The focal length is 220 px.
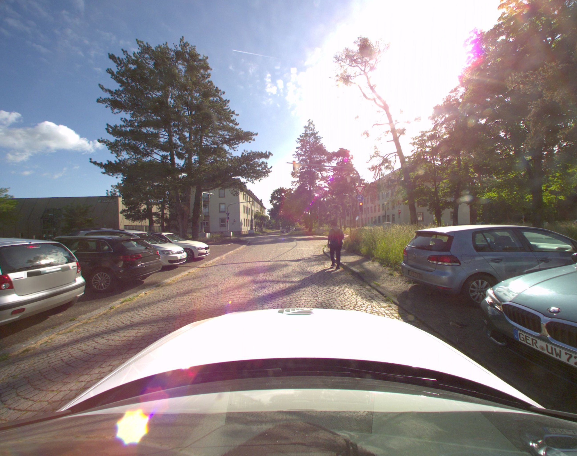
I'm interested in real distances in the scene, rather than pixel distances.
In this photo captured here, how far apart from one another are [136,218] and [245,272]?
4394 cm

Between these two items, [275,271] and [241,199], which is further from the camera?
[241,199]

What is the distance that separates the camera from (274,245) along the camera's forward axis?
60.3 ft

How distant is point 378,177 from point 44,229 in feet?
238

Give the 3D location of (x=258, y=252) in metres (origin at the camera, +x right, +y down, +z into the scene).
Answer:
(-1.98, 1.56, 14.07)

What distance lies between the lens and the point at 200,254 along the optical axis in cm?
1148

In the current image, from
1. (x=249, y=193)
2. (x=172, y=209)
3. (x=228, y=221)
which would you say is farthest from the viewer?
(x=249, y=193)

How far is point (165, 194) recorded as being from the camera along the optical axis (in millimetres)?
18484

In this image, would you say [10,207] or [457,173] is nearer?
[457,173]

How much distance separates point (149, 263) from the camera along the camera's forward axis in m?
6.30

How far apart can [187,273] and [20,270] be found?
202 inches

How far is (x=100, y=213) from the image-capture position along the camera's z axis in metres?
51.8

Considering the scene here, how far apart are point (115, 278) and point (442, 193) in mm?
32017

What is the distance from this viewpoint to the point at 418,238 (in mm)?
5035

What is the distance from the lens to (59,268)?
400 centimetres

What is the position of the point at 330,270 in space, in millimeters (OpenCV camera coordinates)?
(1479, 1492, 7641)

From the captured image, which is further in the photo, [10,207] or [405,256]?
[10,207]

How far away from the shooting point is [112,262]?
566 centimetres

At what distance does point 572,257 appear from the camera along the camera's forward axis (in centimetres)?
297

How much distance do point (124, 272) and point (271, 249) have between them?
9.96 meters

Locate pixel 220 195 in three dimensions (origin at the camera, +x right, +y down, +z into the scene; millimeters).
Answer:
(-16638, -7748, 52975)

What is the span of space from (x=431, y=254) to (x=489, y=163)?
21383mm

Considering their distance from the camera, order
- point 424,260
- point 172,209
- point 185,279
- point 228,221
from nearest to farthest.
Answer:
point 424,260
point 185,279
point 172,209
point 228,221
